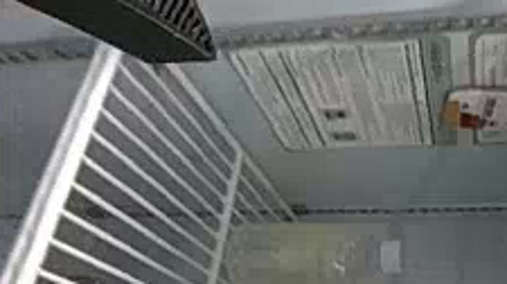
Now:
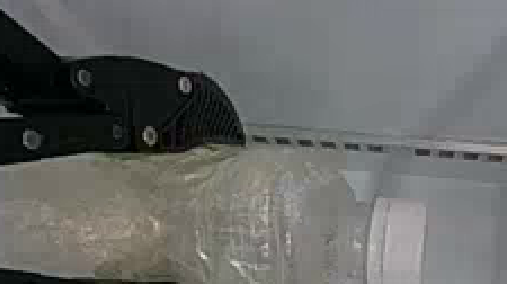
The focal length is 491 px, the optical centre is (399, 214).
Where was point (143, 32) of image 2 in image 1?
[283, 172]
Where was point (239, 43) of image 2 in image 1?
[323, 172]
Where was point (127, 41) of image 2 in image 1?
[275, 176]
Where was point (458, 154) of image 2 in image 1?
[430, 209]
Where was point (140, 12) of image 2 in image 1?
[284, 165]
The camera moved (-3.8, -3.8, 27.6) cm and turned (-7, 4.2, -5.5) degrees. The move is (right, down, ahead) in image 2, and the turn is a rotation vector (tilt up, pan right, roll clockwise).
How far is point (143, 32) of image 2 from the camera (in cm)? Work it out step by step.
Same point in image 1: (283, 172)
Lens distortion: small
Without the rotation = (283, 172) rotated by (7, -4.2, 5.5) degrees = (249, 96)
Shift in x = 249 − 143 = 106 px
Pixels from centre = 249 − 399 = -150 px
Depth = (focal length × move right − pixels from centre × move ahead) ÷ shift = (491 × (-3.8) − (-150) × 27.6) ÷ 106 = (-1865.8 − (-4140)) ÷ 106 = 2274.2 ÷ 106 = 21.5 cm
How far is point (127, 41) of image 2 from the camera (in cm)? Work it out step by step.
Same point in image 1: (275, 176)
Lens distortion: small
Without the rotation = (275, 176) rotated by (7, -4.2, 5.5) degrees = (241, 99)
Shift in x = 241 − 127 = 114 px
Pixels from centre = 241 − 399 = -158 px
Depth = (focal length × move right − pixels from centre × move ahead) ÷ shift = (491 × (-3.8) − (-158) × 27.6) ÷ 114 = (-1865.8 − (-4360.8)) ÷ 114 = 2495 ÷ 114 = 21.9 cm
